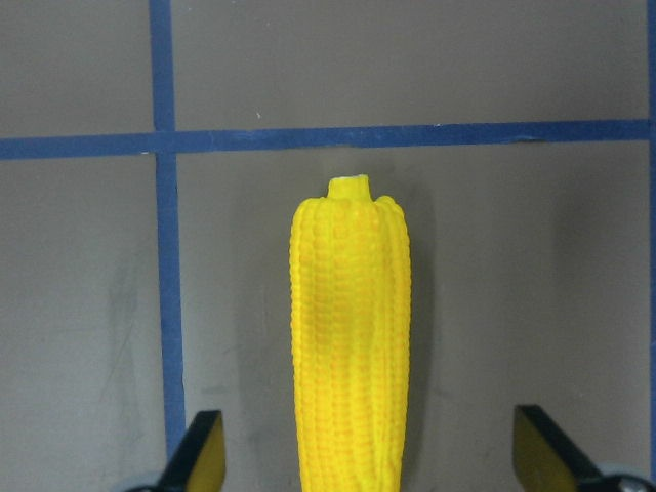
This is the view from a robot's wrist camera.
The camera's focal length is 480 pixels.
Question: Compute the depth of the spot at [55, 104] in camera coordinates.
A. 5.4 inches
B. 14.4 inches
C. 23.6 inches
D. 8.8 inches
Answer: D.

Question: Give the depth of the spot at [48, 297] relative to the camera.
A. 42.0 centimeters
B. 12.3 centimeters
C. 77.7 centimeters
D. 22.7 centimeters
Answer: D.

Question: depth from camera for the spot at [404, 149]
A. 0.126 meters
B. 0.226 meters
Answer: B.

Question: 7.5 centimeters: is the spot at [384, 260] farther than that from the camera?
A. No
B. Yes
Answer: B.

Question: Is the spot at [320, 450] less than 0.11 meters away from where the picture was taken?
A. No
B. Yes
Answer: A.

